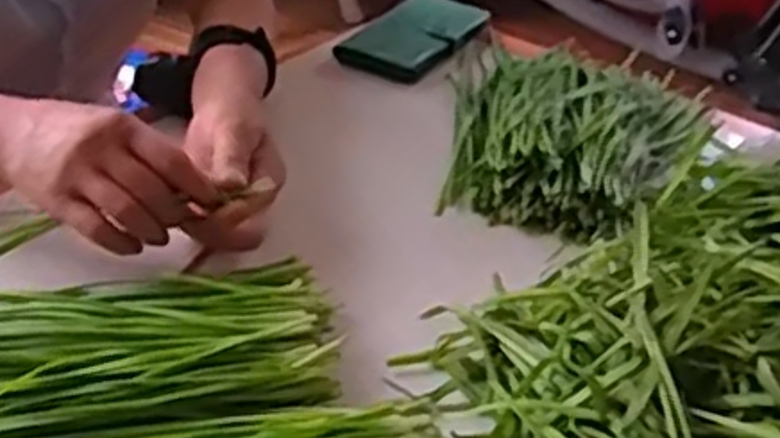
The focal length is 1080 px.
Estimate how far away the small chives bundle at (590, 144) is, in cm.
81.6
